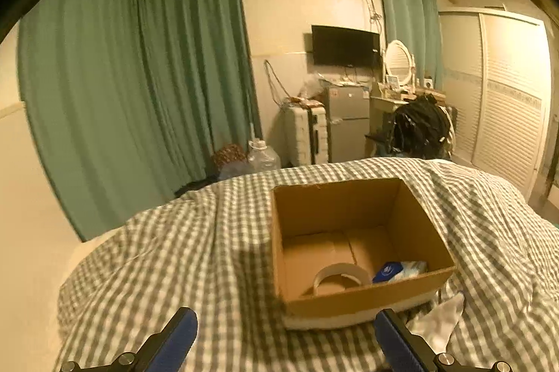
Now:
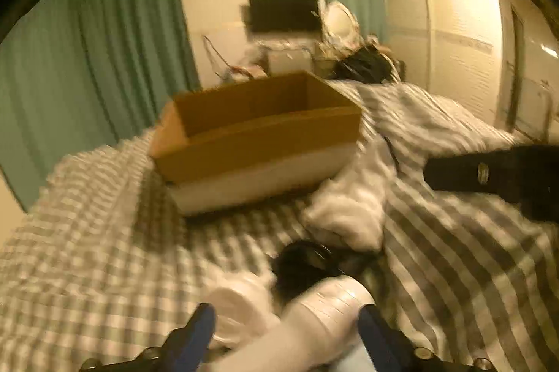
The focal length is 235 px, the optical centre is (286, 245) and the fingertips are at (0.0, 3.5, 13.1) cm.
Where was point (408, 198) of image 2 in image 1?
[466, 351]
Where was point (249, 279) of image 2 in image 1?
out of view
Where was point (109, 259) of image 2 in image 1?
out of view
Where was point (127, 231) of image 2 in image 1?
[238, 344]
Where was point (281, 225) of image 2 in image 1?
[367, 346]
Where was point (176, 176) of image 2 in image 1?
[296, 312]
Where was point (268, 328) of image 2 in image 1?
out of view
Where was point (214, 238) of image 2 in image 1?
[314, 354]
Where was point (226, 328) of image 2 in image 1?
out of view
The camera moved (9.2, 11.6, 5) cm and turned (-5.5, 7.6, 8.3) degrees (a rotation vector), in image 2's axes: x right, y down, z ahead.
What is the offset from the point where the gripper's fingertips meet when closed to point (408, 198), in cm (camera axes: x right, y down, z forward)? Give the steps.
Same point in image 1: (466, 351)
Lens distortion: too large to triangulate
Depth by eye ~ 18.2 cm
Right of the camera ~ 10.7 cm
Down from the camera ~ -4.1 cm
Offset = (right, down, depth) - fingertips = (10.7, -4.1, 18.2) - (0.0, 3.5, 13.1) = (10.7, -7.6, 5.1) cm
Between the fingers? no
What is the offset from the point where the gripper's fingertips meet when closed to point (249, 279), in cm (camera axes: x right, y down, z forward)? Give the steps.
Same point in image 1: out of view, so can't triangulate
Depth by eye ~ 15.5 cm
Right of the camera = (x - centre x) * depth / focal length = (249 - 286) * 15.5 / 235 = -2.4 cm
Down from the camera = (y - centre y) * depth / focal length = (279 - 245) * 15.5 / 235 = 2.2 cm
Offset = (right, down, depth) - fingertips = (-2.4, 2.2, 15.5) - (0.0, 3.5, 13.1) = (-2.4, -1.3, 2.4) cm
Between the fingers? no
